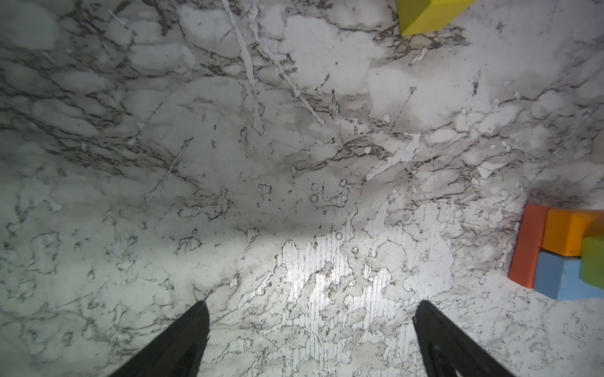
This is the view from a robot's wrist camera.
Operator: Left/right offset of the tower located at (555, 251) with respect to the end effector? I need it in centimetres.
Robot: That's 17.5 cm right.
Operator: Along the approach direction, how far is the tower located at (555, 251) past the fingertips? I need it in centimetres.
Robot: It's 5.2 cm.
